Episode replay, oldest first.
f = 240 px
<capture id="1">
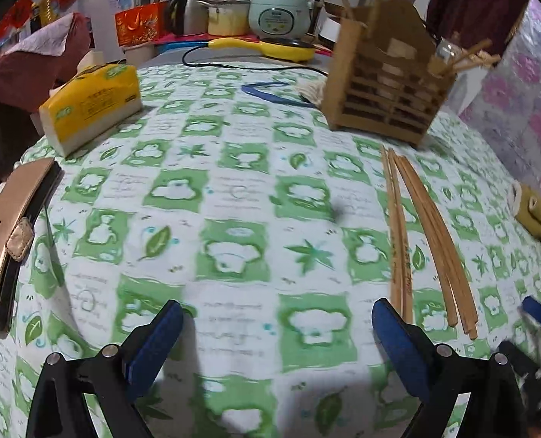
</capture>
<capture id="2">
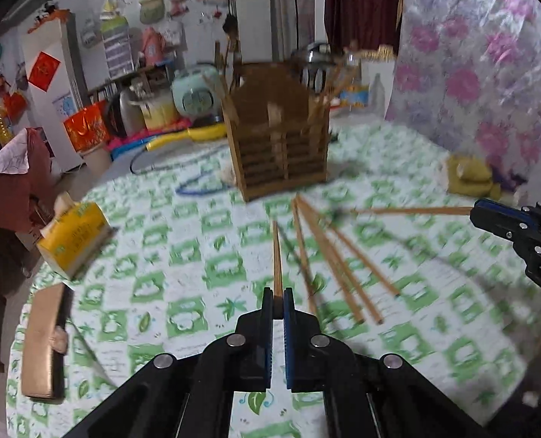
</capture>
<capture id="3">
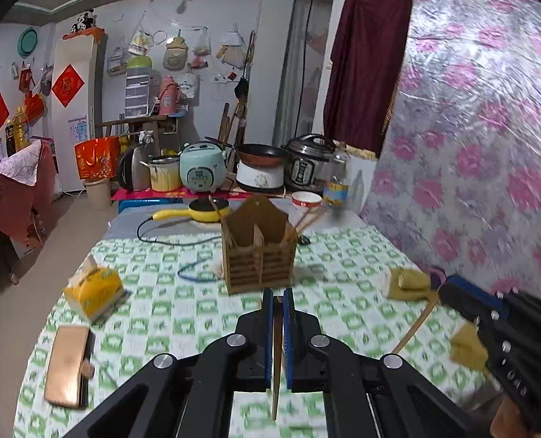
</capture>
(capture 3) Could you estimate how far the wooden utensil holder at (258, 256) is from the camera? 457 mm
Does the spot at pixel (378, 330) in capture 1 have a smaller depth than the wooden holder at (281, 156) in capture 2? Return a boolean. true
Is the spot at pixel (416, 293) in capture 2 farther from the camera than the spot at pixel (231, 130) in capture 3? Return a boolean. false
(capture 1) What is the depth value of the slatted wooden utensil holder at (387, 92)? 219 mm
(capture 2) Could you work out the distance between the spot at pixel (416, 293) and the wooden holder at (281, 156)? 255 mm
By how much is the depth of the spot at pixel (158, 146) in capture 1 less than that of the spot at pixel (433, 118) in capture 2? 372 mm
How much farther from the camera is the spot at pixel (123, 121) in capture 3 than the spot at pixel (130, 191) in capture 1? 1549 mm
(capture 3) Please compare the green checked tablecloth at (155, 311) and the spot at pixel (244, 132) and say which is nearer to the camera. the green checked tablecloth at (155, 311)
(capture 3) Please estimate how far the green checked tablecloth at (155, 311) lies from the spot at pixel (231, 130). 2294 mm
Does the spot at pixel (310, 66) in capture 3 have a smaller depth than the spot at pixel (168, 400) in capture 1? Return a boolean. false
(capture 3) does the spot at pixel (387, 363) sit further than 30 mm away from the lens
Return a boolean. true
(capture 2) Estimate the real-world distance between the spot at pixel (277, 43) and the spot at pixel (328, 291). 2444 mm
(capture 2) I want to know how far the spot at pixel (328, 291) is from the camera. 223 mm
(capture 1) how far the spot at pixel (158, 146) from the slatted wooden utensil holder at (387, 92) 253 mm
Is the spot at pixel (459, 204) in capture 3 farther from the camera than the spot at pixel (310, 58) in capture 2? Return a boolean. false
